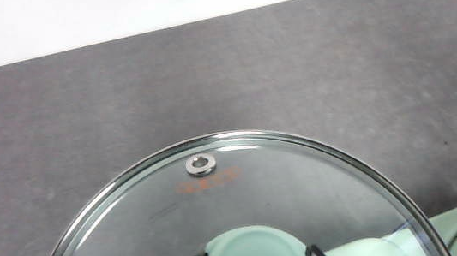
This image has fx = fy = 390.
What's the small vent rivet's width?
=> 1.3cm
